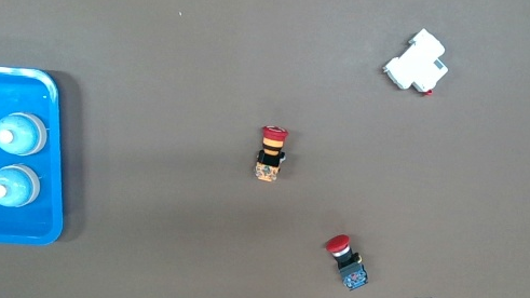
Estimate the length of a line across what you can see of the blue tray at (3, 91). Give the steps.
True size ≈ 26.0 cm
Edge pixels: (17, 68), (17, 243)
Size in pixels = 243 − 68 = 175 px
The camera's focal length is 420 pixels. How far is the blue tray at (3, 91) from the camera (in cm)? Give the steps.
Depth = focal length × true size ÷ size in pixels = 420 × 26.0 ÷ 175 = 62.4 cm
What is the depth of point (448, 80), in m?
0.610
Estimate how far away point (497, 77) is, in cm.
60.7
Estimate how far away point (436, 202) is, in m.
0.637
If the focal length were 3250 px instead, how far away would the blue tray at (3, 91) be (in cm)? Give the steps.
Depth = focal length × true size ÷ size in pixels = 3250 × 26.0 ÷ 175 = 482.9 cm
